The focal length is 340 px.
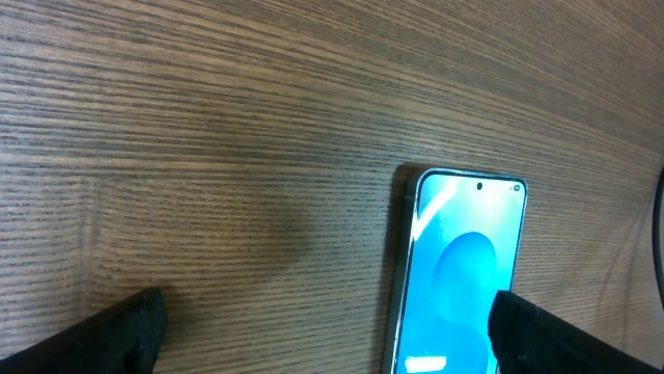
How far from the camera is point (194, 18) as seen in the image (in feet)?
0.312

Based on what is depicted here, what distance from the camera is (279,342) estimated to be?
12.0cm

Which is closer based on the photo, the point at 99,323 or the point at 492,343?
the point at 99,323

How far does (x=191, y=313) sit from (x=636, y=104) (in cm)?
29.4

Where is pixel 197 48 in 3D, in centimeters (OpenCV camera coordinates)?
(-3.9, -4.0, 9.6)

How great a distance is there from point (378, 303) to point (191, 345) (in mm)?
72

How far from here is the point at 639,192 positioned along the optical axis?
0.244 metres

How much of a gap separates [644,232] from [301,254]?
28.7 centimetres

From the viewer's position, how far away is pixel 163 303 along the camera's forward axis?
96 mm

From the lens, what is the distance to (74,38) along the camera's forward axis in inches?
3.27

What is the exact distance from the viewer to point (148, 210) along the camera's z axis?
96mm

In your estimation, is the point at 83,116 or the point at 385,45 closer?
the point at 83,116

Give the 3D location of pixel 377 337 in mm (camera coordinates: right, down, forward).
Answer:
(19, 63, 141)

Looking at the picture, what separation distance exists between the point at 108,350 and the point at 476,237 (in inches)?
5.51

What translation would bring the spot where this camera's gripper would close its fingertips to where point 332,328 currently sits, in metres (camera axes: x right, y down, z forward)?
(0.001, 0.021, 0.035)

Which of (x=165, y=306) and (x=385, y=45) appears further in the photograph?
(x=385, y=45)

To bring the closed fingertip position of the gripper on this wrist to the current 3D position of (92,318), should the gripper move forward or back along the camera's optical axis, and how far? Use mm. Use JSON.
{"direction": "back", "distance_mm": 24}

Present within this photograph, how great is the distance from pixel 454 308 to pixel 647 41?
0.228m

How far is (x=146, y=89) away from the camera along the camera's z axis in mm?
92

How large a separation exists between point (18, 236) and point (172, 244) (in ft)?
0.116

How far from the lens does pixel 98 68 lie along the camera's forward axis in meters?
0.086

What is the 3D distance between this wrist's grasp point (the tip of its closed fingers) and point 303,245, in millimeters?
29

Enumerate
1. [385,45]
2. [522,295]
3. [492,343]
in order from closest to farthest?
1. [492,343]
2. [385,45]
3. [522,295]

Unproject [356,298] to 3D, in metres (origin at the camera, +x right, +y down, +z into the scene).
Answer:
(0.009, 0.044, 0.134)

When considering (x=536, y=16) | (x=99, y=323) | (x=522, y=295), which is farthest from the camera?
(x=522, y=295)

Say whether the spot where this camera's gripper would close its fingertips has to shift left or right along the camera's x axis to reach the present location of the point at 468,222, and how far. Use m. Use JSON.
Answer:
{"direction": "right", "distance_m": 0.061}

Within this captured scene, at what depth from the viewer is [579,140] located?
198mm
